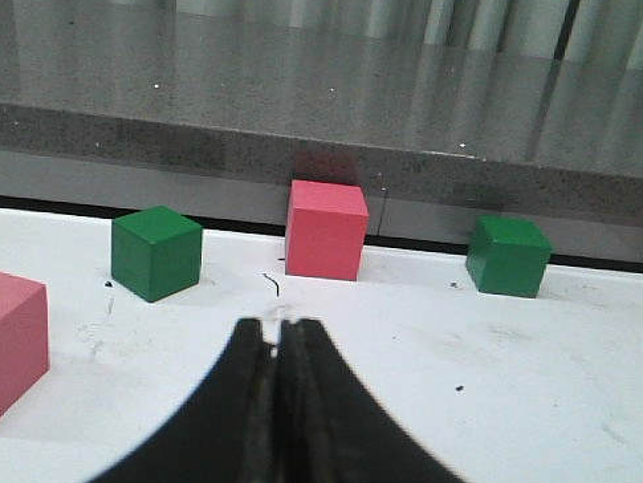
est. distance the green cube at (155, 251) to the spot at (180, 177)	0.133 m.
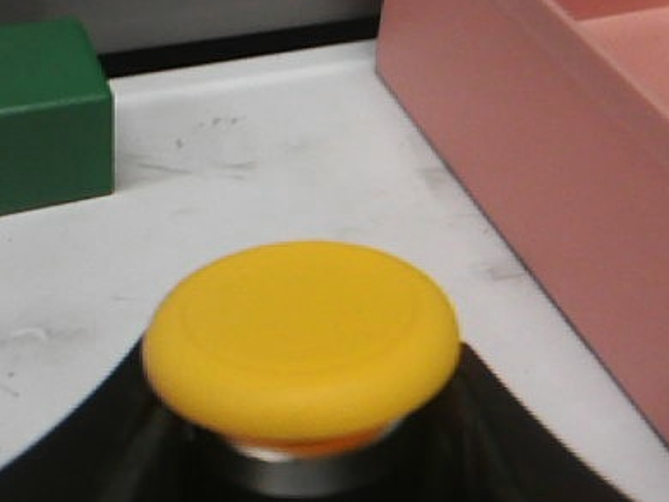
est. distance the yellow cap at (302, 340) to the spot at (277, 360)	0.005 m.
